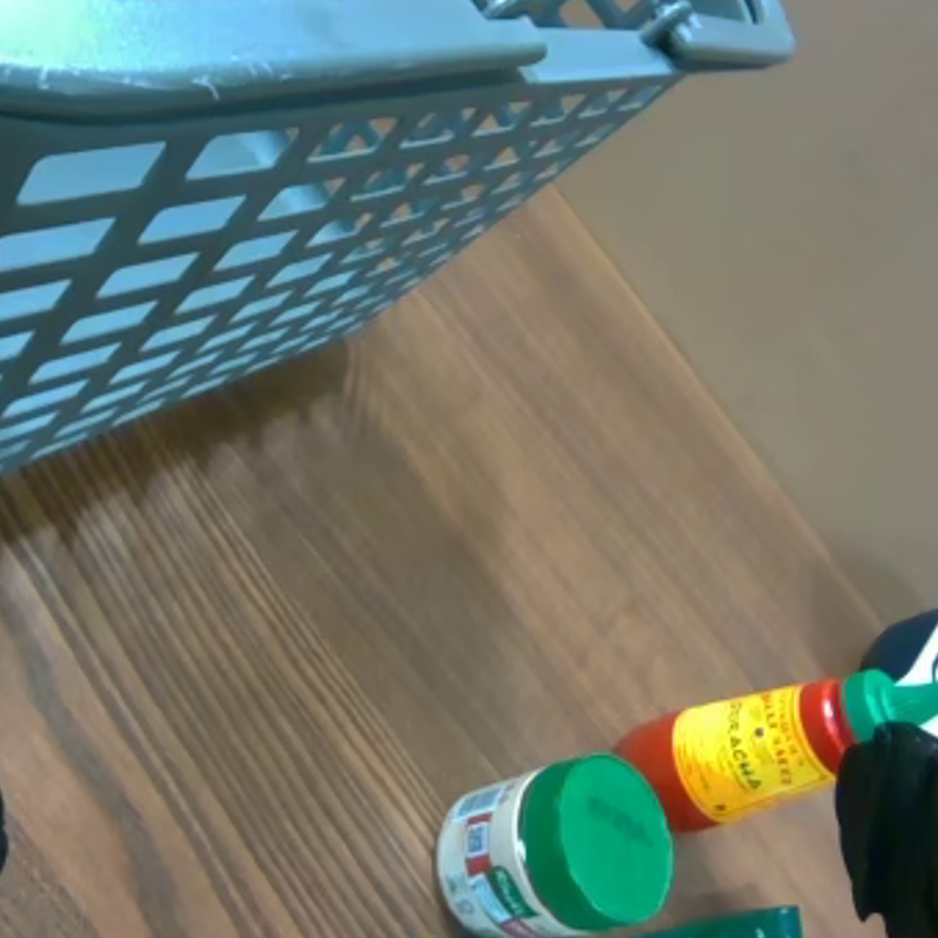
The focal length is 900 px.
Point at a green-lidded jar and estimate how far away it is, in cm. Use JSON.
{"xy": [557, 837], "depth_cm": 34.6}
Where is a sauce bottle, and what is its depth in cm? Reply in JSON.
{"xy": [729, 756], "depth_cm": 44.2}
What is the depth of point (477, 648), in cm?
48.2
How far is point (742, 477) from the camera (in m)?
0.77
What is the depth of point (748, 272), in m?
0.75
